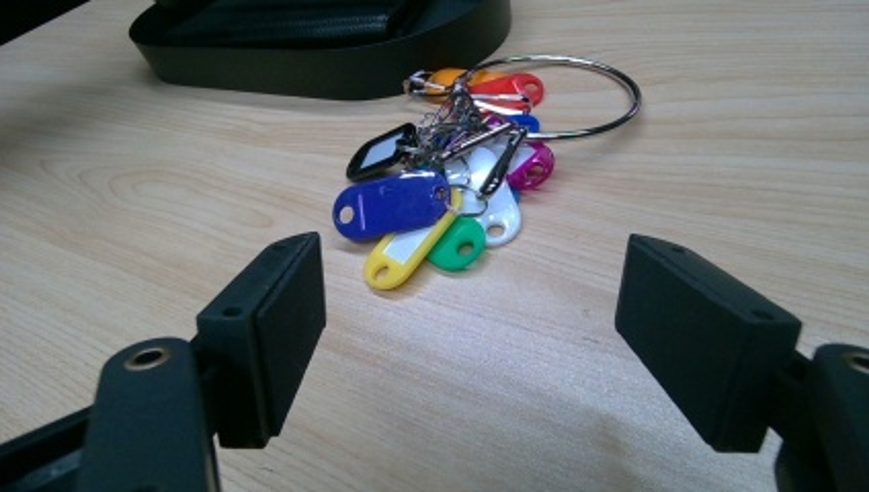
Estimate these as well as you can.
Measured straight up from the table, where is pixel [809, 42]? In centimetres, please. approx. 0.0 cm
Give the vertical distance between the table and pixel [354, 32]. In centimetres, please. approx. 1.6 cm
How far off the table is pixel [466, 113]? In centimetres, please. approx. 1.8 cm
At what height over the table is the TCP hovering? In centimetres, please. approx. 3.5 cm
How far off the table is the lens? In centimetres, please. approx. 12.4 cm
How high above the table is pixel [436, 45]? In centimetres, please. approx. 2.1 cm
